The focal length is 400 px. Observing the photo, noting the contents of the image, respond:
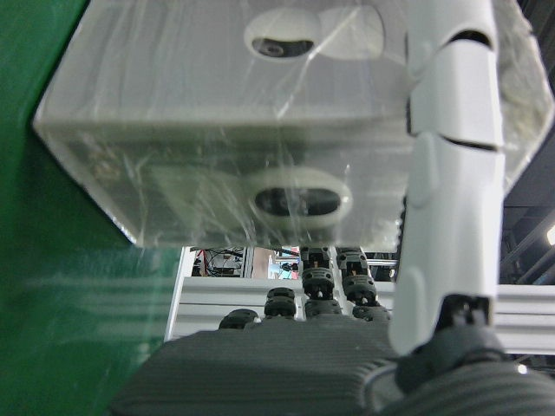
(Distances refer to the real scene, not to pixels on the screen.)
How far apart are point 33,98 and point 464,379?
0.138m

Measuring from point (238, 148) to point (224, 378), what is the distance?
6.3 cm

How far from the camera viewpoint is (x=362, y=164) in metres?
0.118

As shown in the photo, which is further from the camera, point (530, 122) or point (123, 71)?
point (123, 71)

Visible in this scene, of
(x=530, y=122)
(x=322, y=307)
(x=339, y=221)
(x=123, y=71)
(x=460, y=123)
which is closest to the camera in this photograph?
(x=460, y=123)

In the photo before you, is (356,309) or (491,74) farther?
(356,309)

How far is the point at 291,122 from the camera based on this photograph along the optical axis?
10.6cm

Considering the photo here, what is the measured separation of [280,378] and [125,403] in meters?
0.030

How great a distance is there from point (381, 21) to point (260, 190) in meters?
0.064

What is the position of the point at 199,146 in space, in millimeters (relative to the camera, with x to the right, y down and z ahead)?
(-23, -19, 117)

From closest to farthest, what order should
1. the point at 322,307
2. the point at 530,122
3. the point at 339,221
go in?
the point at 530,122
the point at 339,221
the point at 322,307

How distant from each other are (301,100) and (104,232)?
0.114 m

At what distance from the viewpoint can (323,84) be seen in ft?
0.359

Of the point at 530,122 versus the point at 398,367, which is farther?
the point at 530,122

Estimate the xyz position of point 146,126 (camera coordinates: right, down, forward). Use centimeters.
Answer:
(-3.7, -2.4, 11.2)

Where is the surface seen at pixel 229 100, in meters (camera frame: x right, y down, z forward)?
(-0.014, -0.030, 0.110)

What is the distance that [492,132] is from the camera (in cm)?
7.2

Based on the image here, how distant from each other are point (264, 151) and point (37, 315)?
94mm

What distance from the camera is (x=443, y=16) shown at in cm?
7.8

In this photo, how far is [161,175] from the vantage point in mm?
133

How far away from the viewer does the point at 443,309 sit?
0.068 metres

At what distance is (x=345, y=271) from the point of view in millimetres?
205

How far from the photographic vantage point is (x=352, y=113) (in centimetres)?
10.4
